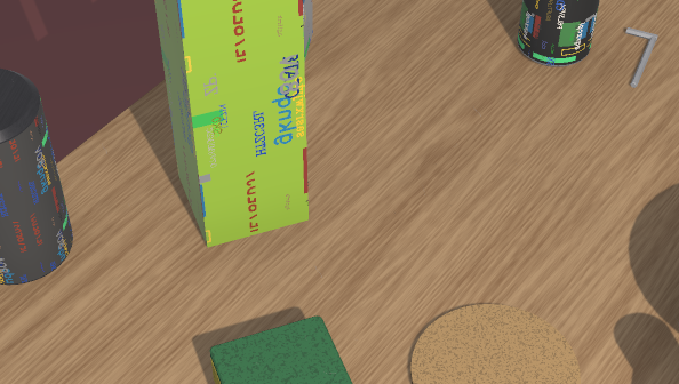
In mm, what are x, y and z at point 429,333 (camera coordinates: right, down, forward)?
(52, 82, 711)

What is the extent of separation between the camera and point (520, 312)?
2.367ft

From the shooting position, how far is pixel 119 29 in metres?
2.281

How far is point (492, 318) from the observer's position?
0.719 meters

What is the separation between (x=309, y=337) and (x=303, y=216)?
116mm

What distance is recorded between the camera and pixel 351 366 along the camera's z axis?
0.700m

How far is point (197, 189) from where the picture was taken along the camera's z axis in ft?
2.417

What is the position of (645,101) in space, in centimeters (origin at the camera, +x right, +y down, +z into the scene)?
(21.3, -6.3, 85.7)

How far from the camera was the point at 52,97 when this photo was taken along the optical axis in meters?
2.149

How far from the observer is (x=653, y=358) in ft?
2.308

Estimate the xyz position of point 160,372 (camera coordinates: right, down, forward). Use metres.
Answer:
(-0.102, 0.103, 0.697)

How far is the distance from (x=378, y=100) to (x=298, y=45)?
191 millimetres

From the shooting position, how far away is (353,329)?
71.8 centimetres

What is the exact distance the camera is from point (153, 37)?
2.265 metres

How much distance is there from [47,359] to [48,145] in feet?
0.403
